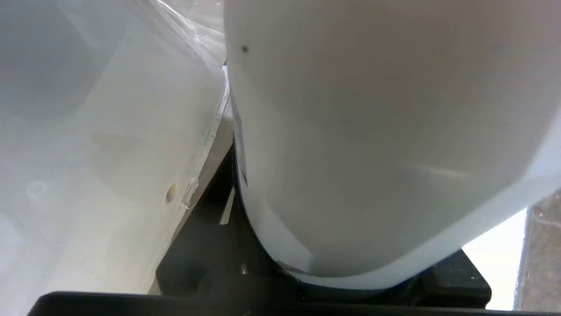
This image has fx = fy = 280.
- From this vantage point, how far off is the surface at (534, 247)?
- About 251 millimetres.
